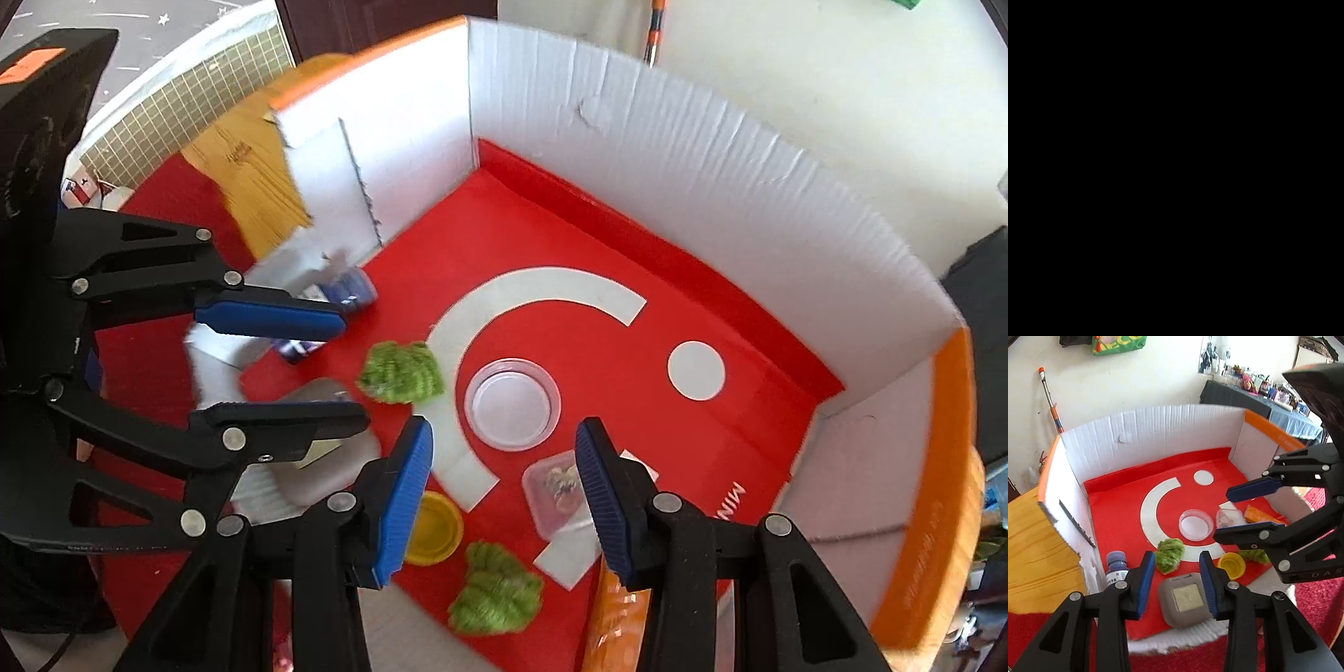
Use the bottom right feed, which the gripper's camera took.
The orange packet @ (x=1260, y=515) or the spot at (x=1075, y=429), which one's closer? Going with the spot at (x=1075, y=429).
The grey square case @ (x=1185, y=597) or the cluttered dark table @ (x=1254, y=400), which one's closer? Going with the grey square case.
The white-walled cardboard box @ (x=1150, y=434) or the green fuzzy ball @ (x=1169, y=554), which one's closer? Going with the green fuzzy ball.
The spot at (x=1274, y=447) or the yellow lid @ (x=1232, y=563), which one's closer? Going with the yellow lid @ (x=1232, y=563).
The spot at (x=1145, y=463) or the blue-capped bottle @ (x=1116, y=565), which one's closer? Going with the blue-capped bottle @ (x=1116, y=565).
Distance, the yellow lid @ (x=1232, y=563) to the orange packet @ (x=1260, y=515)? Roughly 8.9 centimetres in a straight line.
